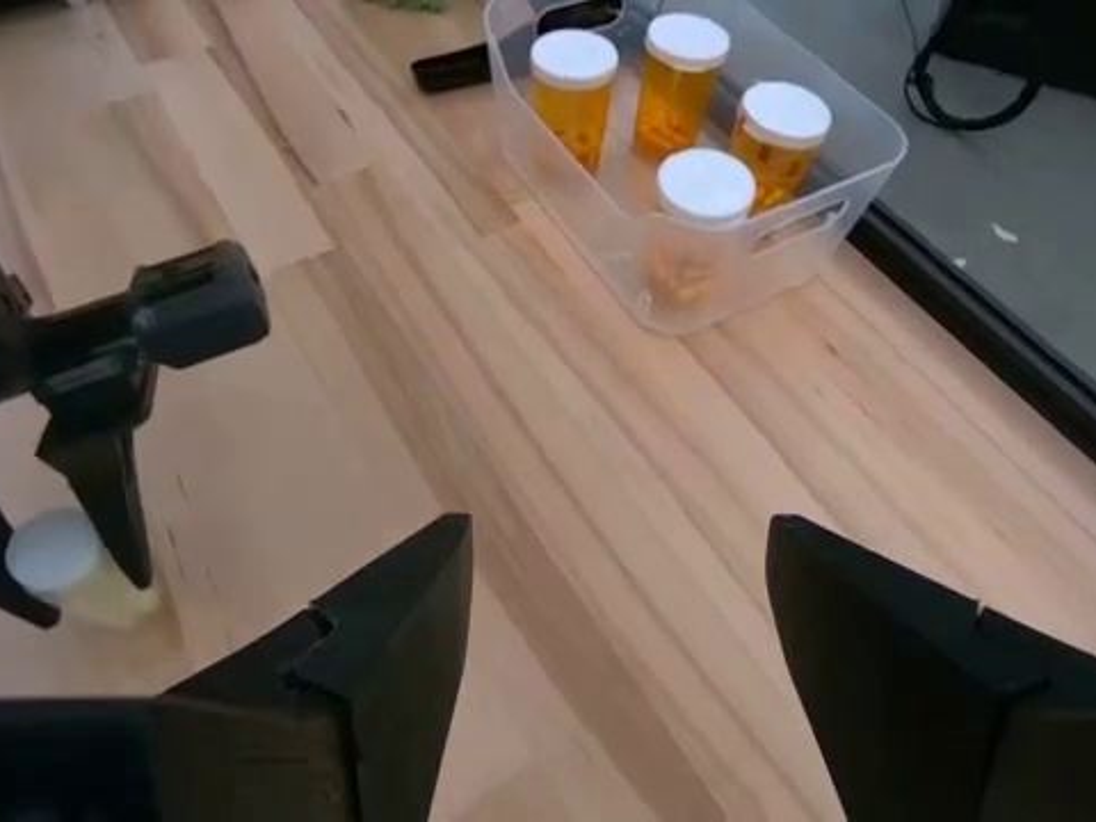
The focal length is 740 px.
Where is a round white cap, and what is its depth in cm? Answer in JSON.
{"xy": [576, 58], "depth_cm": 37.6}
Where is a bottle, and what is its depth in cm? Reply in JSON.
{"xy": [688, 44], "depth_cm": 39.1}
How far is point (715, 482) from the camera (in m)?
0.332
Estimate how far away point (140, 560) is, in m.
0.252
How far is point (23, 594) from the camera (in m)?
0.241
